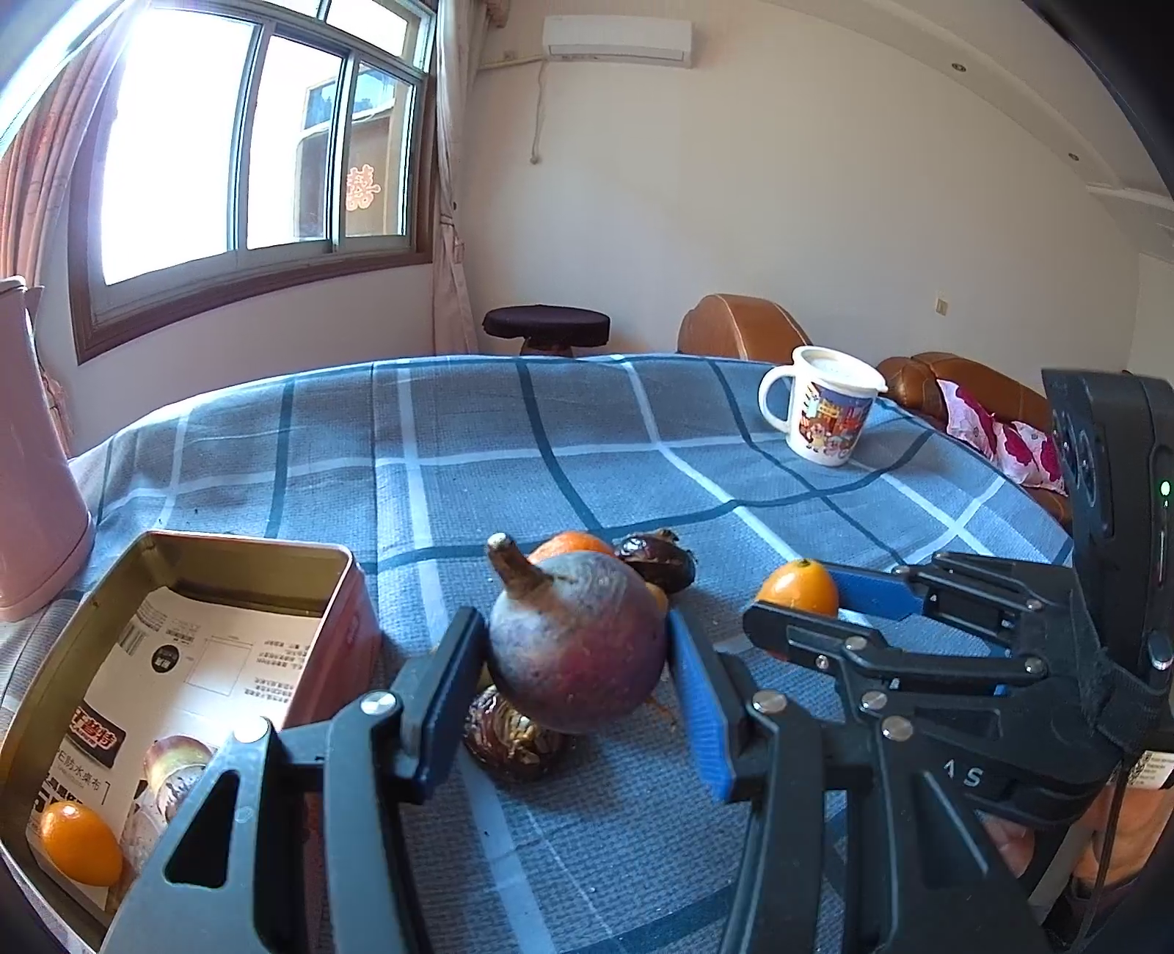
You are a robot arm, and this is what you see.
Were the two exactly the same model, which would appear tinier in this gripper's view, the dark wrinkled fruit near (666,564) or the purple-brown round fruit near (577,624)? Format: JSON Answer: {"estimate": "the dark wrinkled fruit"}
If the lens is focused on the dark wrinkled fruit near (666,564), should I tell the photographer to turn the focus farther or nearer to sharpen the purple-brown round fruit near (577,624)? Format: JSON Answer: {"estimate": "nearer"}
